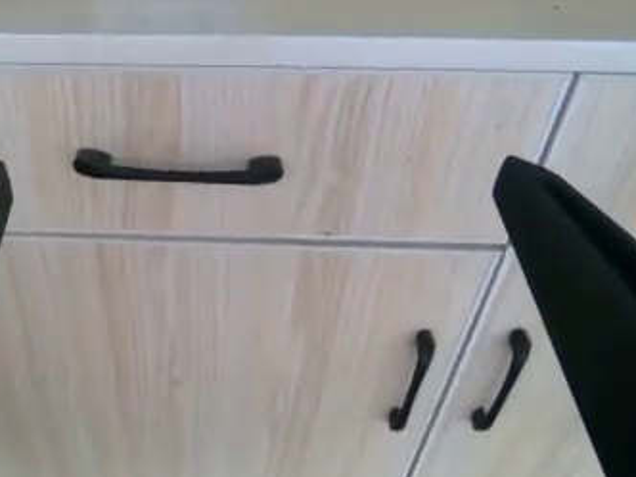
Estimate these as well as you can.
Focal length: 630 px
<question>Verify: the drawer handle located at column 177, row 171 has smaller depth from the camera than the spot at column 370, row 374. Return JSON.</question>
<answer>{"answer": true}</answer>
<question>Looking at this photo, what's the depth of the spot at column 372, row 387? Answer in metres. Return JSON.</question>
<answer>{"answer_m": 0.616}</answer>
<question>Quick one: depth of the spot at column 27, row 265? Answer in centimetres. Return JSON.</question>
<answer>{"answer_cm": 45.5}</answer>
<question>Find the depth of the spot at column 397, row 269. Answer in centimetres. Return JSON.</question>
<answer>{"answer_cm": 50.1}</answer>
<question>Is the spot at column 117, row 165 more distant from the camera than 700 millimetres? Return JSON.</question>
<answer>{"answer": false}</answer>
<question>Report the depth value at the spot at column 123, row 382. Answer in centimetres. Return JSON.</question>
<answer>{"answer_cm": 56.6}</answer>
